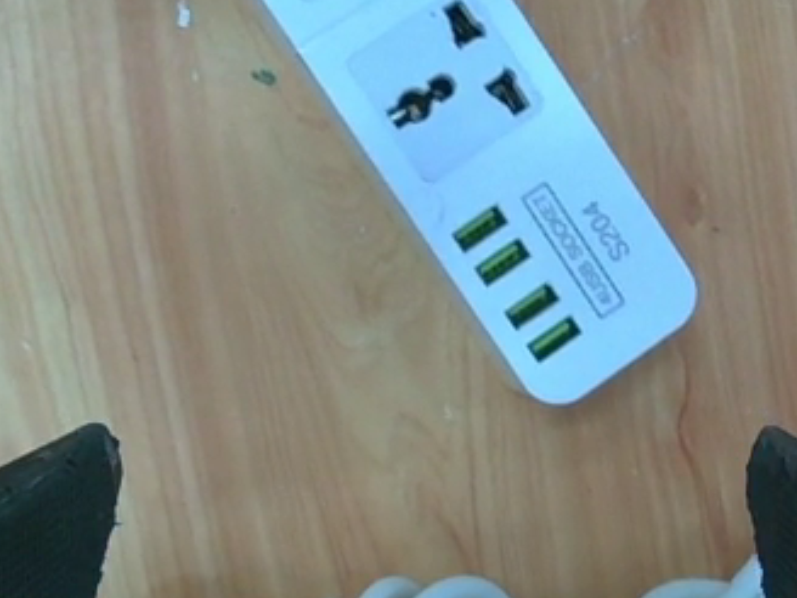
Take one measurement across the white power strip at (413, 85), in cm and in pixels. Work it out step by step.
True size ≈ 4.8 cm
Opposite edges: (349, 129), (520, 15)
Size in pixels = √((520 - 349)² + (129 - 15)²) = 206 px
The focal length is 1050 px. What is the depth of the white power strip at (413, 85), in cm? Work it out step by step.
Distance = focal length × true size / size in pixels = 1050 × 4.8 / 206 = 24.5 cm
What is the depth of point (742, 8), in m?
0.282
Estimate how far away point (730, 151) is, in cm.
28.2
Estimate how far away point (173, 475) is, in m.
0.265
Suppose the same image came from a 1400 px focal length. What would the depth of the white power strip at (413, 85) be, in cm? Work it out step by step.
Distance = focal length × true size / size in pixels = 1400 × 4.8 / 206 = 32.6 cm
